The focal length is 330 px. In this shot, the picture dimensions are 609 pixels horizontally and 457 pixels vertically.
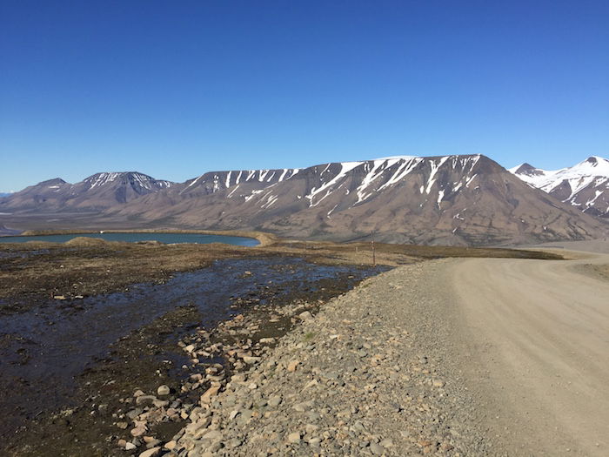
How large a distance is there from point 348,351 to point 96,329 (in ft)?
44.9

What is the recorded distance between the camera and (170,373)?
41.0 feet

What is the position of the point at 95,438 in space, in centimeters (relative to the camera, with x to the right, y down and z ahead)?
(-561, 562, 877)

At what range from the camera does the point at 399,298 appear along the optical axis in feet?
67.0

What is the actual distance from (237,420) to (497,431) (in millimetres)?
6257

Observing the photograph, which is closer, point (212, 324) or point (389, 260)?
point (212, 324)

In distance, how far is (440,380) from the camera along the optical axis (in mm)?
9602

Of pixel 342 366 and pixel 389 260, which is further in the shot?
pixel 389 260

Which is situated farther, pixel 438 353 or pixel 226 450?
pixel 438 353

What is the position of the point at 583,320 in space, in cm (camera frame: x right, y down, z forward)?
(1264, 418, 1483)

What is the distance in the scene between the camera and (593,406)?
8188 mm

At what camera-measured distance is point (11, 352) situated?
14.4 metres

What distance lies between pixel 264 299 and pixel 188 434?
15.8m

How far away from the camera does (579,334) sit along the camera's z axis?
13.1m

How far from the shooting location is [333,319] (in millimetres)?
16984

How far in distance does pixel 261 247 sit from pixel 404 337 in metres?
51.8

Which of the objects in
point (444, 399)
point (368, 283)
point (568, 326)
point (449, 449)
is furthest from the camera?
point (368, 283)

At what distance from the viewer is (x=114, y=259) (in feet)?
136

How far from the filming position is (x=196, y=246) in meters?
60.7

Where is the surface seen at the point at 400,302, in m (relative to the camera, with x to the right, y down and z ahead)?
(5.67, 4.36, 19.30)

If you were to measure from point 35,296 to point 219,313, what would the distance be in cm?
1402

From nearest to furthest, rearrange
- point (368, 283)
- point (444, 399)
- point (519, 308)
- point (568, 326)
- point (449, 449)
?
point (449, 449), point (444, 399), point (568, 326), point (519, 308), point (368, 283)

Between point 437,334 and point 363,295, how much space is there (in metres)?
8.54
